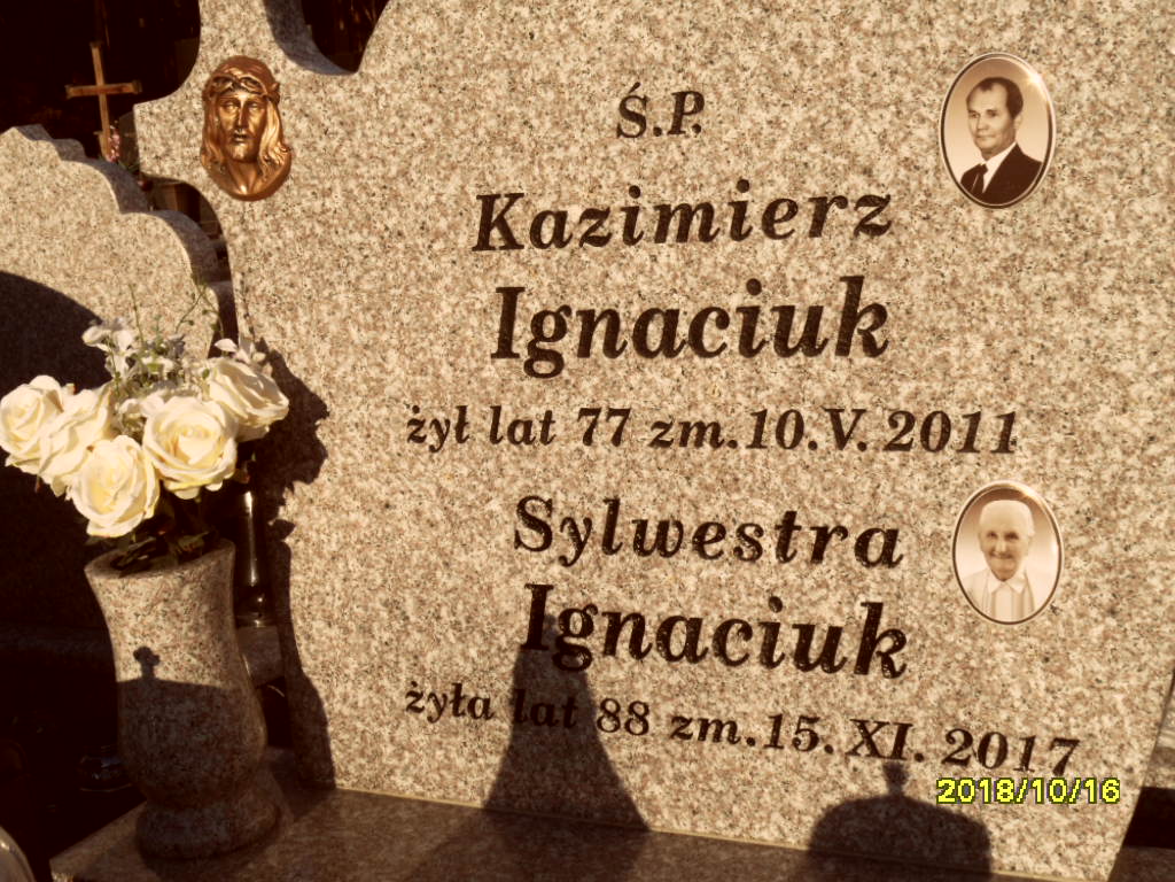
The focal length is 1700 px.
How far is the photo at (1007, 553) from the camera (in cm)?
138.3
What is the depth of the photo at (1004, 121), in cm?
132.5
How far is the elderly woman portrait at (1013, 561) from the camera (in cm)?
138.3
